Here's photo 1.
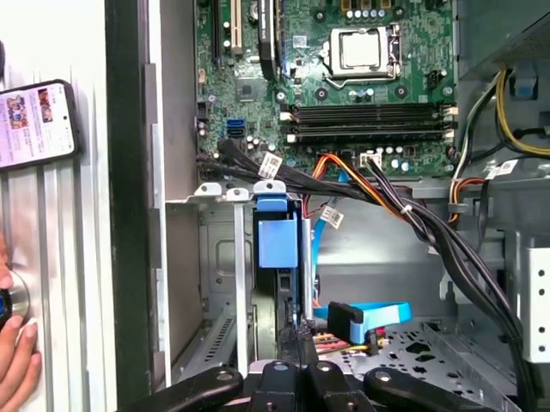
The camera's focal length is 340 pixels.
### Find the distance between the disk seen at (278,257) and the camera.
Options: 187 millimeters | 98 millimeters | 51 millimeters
187 millimeters

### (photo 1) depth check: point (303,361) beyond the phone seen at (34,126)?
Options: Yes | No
No

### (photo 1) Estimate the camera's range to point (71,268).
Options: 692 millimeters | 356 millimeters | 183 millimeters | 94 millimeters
356 millimeters

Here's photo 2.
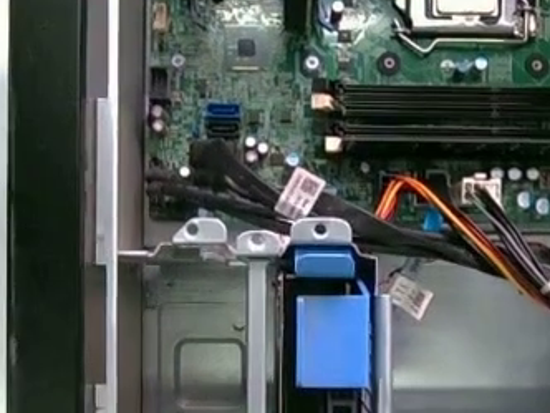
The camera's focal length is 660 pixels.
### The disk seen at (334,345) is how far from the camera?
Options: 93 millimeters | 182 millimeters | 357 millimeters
182 millimeters

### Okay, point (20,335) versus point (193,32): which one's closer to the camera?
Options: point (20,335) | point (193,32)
point (20,335)

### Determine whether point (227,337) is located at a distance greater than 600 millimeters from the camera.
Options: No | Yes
No

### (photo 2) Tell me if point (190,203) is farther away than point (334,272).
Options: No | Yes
Yes

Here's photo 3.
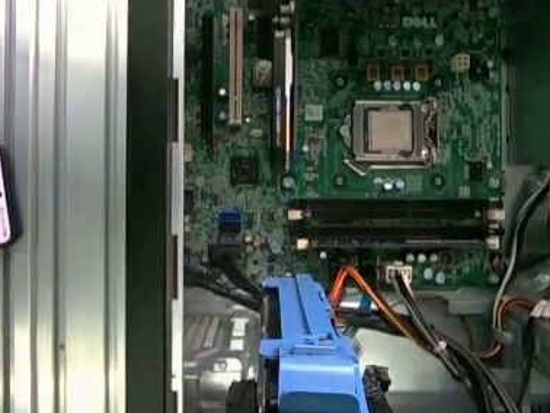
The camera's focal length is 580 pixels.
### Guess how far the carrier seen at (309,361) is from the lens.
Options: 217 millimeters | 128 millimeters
128 millimeters

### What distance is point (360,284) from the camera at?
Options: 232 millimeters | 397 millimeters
397 millimeters

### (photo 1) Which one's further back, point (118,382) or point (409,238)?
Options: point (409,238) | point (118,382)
point (409,238)

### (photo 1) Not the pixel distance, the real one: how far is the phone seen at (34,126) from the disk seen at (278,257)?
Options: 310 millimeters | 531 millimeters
310 millimeters

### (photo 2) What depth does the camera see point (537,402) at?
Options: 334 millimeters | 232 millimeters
334 millimeters

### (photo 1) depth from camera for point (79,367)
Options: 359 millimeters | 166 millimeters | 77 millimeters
359 millimeters

